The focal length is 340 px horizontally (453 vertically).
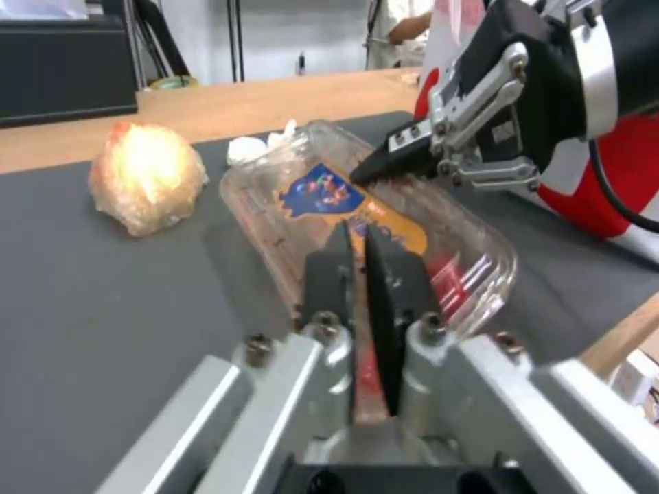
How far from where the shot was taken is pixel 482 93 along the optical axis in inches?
6.48

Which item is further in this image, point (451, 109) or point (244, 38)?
point (244, 38)

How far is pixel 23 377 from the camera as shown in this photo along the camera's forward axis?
18.0 cm

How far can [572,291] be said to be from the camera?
0.811ft

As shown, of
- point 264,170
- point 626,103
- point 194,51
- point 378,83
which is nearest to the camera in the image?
point 626,103

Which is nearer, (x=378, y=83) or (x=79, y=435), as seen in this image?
(x=79, y=435)

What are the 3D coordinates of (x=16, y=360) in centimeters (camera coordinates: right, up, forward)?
(-17.5, -4.9, 18.7)

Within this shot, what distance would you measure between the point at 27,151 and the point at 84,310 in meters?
0.284

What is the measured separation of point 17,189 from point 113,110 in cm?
19.9

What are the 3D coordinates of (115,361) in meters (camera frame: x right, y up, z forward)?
(-0.121, -0.050, 0.190)

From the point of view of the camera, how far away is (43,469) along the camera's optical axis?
0.149 meters

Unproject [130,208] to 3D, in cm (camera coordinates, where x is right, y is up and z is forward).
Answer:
(-15.4, 2.2, 26.0)

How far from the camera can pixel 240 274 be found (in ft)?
0.816

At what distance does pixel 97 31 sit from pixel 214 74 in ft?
8.286

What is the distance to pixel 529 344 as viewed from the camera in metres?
0.210

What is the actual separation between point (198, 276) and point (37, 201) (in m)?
0.192

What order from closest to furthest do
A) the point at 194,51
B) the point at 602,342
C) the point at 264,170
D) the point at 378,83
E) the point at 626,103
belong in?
the point at 626,103, the point at 602,342, the point at 264,170, the point at 378,83, the point at 194,51

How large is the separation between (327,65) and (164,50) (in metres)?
1.736

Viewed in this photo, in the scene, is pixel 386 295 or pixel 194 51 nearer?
pixel 386 295

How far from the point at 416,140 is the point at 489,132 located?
0.149ft

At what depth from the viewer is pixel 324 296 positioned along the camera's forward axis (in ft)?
0.342

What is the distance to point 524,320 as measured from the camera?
8.81 inches

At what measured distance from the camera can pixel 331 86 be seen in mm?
682
